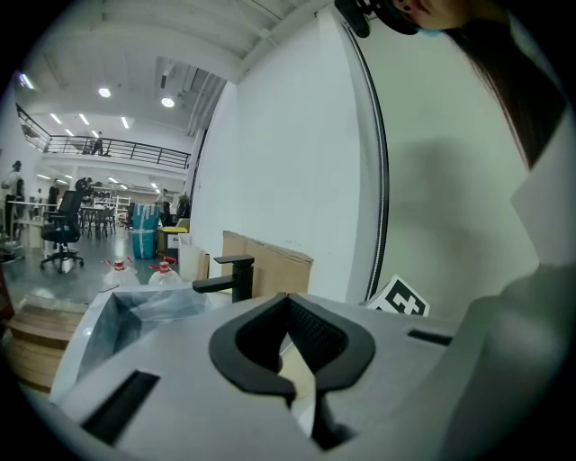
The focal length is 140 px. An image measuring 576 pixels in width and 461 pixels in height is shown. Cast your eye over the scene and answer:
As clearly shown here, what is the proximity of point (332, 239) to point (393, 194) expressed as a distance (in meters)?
0.29

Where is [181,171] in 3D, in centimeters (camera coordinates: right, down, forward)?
(-467.5, -251.3, 487.2)

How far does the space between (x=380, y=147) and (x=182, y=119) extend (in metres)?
7.36

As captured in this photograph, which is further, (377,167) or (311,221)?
(377,167)

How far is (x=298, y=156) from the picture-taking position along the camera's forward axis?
37.0 centimetres

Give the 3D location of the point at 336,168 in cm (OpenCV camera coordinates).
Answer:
(10.7, -12.9, 27.1)

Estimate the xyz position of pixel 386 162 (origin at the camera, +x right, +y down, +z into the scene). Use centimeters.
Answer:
(33.2, -21.9, 36.7)

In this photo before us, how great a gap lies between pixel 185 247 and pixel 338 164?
1361 millimetres

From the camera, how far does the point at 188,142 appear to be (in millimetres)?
4873

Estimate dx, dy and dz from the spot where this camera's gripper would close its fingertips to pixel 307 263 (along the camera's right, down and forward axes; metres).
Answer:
(0.039, 0.027, 0.190)

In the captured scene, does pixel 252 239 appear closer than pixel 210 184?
Yes

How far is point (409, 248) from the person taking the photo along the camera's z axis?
12.50 inches

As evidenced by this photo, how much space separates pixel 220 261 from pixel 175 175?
690.2 centimetres

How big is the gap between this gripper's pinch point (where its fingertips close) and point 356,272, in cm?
21.4

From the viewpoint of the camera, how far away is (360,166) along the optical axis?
23.3cm

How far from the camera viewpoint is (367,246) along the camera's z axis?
1.012 feet

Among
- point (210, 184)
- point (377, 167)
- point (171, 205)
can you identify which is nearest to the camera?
point (377, 167)

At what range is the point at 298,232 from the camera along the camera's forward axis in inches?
13.63

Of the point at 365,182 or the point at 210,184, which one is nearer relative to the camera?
the point at 365,182

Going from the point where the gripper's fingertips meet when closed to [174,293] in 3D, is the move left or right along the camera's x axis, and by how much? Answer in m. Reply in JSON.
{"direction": "left", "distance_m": 0.422}

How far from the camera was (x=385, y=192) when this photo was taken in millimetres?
371

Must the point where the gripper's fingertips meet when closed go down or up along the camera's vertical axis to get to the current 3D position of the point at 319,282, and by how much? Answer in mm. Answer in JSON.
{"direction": "down", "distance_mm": 66}

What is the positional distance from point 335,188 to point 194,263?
53.65 inches

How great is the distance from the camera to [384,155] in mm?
368

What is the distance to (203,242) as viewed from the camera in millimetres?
1193

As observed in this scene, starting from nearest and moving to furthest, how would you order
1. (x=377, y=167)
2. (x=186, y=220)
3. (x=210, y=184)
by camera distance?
(x=377, y=167) < (x=210, y=184) < (x=186, y=220)

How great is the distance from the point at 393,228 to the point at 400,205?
0.07m
